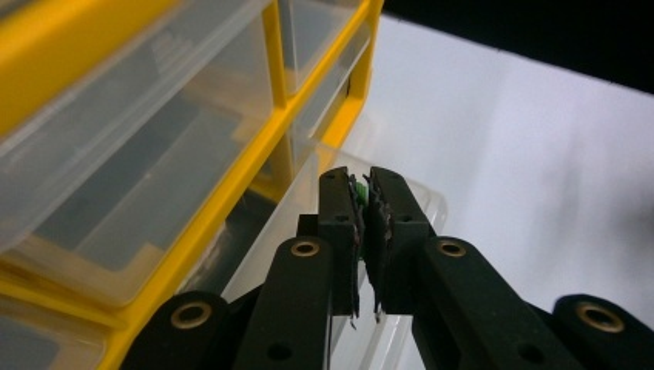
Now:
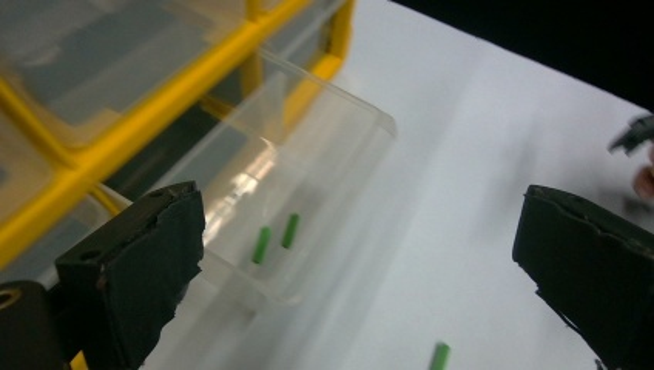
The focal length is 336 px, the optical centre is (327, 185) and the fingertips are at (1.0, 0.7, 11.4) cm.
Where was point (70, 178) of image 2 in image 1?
[121, 339]
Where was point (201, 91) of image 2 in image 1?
[239, 199]
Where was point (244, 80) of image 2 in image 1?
[275, 163]
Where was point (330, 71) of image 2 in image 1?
[354, 116]
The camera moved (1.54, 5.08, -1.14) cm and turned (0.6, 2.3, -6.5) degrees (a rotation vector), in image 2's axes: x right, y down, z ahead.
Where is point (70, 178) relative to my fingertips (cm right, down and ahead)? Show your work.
Same point in image 1: (121, 339)
Lens distortion: small
With the camera's turn undone = (121, 339) rotated by (-0.6, -2.3, 6.5) degrees = (84, 322)
Shift in y = 322 - 178 = 144 px
Pixels from centre = 322 - 185 = 137 px
Depth = (focal length * move down - pixels from centre * move ahead) / shift = (336 * 5.08 - 137 * (-1.14)) / 144 = (1706.88 - (-156.18)) / 144 = 1863.06 / 144 = 12.9 cm
Right of the camera ≈ -10.0 cm
Down from the camera ≈ -0.3 cm
Offset = (right, down, depth) - fingertips = (-10.0, -0.3, 12.9) - (1.0, 0.7, 11.4) = (-11.0, -1.0, 1.5) cm
Between the fingers? no
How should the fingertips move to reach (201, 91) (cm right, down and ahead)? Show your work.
Same point in image 1: (239, 199)
Lens distortion: small
With the camera's turn undone = (239, 199) rotated by (-0.6, -2.3, 6.5) degrees = (223, 192)
Shift in y = 192 - 91 = 101 px
Pixels from centre = 192 - 185 = 7 px
Depth = (focal length * move down - pixels from centre * move ahead) / shift = (336 * 5.08 - 7 * (-1.14)) / 101 = (1706.88 - (-7.98)) / 101 = 1714.86 / 101 = 17.0 cm
Right of the camera = (x - centre x) * depth / focal length = (201 - 327) * 17.0 / 336 = -6.4 cm
Down from the camera = (y - centre y) * depth / focal length = (91 - 185) * 17.0 / 336 = -4.8 cm
Offset = (right, down, depth) - fingertips = (-6.4, -4.8, 17.0) - (1.0, 0.7, 11.4) = (-7.4, -5.5, 5.6) cm
Between the fingers? no
